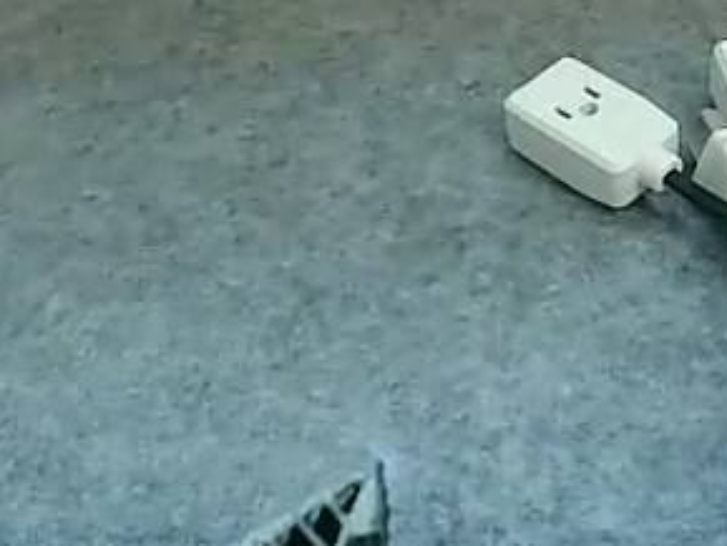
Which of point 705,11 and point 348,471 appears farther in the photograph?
point 705,11

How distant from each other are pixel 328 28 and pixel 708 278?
17.6 centimetres

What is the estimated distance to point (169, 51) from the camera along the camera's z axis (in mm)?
422

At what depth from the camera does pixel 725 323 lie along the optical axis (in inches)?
11.67

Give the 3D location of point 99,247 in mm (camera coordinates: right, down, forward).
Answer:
(-82, -8, 360)

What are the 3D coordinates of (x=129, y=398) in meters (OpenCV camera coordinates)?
(-0.064, 0.035, 0.317)

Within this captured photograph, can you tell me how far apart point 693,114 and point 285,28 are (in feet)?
0.499

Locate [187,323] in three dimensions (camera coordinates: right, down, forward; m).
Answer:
(-0.051, 0.015, 0.332)

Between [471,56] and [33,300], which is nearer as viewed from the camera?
[33,300]

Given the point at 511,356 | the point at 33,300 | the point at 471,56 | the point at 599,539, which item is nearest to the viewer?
the point at 599,539

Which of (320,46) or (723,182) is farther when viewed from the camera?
(320,46)

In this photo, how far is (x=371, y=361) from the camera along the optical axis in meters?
0.310

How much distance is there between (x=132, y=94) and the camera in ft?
1.345

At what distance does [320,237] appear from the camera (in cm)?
34.5

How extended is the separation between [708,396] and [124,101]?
0.230 metres

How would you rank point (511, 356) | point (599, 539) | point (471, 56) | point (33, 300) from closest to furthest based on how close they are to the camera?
point (599, 539) < point (511, 356) < point (33, 300) < point (471, 56)

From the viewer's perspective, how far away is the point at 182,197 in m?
0.369

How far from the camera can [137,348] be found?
0.329 metres

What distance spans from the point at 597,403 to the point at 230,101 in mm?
178

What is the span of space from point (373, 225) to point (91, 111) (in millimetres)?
122

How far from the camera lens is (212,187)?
1.210 ft

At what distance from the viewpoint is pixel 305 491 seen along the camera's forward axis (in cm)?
28.6

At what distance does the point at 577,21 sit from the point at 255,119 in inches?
4.55
